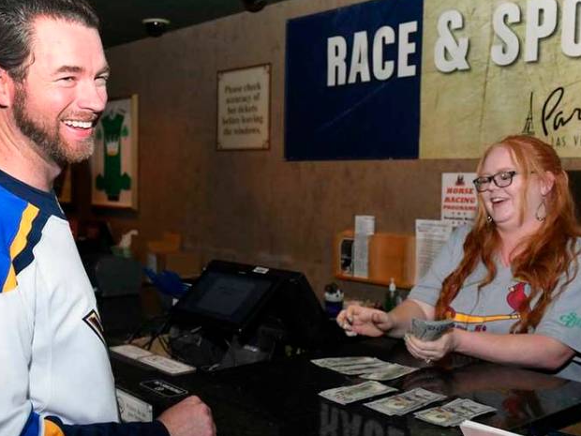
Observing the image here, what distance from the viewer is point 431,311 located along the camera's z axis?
242 cm

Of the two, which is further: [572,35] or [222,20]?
[222,20]

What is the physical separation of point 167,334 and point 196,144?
334 centimetres

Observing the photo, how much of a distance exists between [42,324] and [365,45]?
326cm

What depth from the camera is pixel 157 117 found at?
5.77m

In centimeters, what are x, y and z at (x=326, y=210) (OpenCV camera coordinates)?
(22, -4, 434)

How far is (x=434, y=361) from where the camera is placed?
1.95 meters

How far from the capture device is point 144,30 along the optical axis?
18.1 ft

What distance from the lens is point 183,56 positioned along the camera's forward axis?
546cm

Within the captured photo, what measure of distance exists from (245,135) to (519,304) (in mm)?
3031

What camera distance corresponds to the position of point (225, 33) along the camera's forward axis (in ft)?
16.5

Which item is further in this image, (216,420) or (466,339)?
(466,339)

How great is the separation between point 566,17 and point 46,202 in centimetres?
270

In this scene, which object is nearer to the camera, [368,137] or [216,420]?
[216,420]

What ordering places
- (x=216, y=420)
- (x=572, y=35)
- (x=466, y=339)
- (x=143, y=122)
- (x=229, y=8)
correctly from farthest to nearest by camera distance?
(x=143, y=122) → (x=229, y=8) → (x=572, y=35) → (x=466, y=339) → (x=216, y=420)

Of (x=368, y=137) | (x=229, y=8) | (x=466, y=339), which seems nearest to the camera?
(x=466, y=339)

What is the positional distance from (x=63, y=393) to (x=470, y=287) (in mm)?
1515

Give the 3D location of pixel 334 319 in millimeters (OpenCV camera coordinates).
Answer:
(207, 484, 3342)

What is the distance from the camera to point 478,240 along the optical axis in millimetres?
2355

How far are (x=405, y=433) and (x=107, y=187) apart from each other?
5.47m

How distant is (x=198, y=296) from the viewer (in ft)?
7.04

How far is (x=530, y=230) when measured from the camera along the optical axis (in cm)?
226

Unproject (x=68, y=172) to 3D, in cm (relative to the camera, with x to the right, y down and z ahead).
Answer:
(-223, -45, 699)
